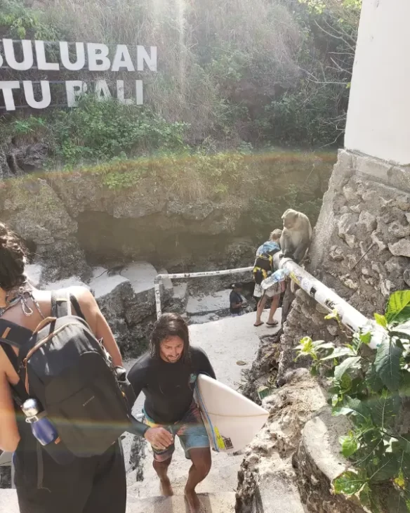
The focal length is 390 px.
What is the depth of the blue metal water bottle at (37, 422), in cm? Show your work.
Edge pixels: (26, 399), (55, 443)
Actual size ≈ 16.0 cm
Size in pixels = sqrt((55 - 26)^2 + (443 - 399)^2) = 53 px
Depth = focal length * actual size / size in pixels = 390 * 16.0 / 53 = 117.7 cm
